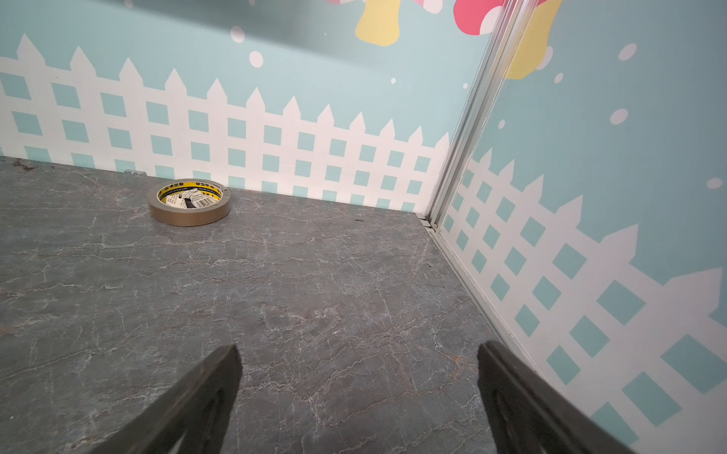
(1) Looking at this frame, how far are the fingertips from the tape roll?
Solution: 340mm.
